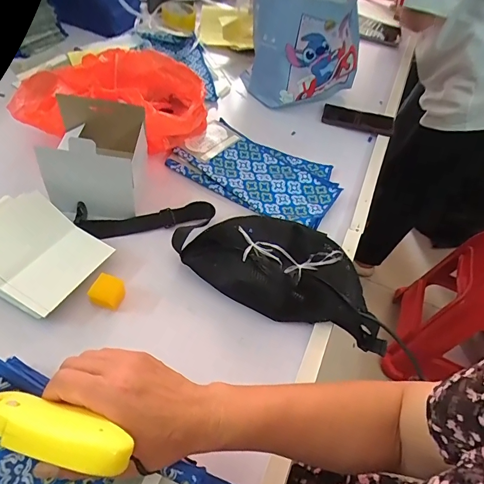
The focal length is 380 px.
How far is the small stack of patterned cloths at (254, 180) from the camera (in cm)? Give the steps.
Endpoints: (175, 148), (327, 212)
True size ~ 31.4 cm
Apparent size = sqrt((327 - 175)**2 + (212 - 148)**2) = 165 px
Depth = focal length * true size / apparent size = 380 * 31.4 / 165 = 72.3 cm
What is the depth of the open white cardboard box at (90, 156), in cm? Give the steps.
Endpoints: (90, 98), (90, 219)
True size ~ 18.6 cm
Apparent size = 219 - 98 = 121 px
Depth = focal length * true size / apparent size = 380 * 18.6 / 121 = 58.4 cm
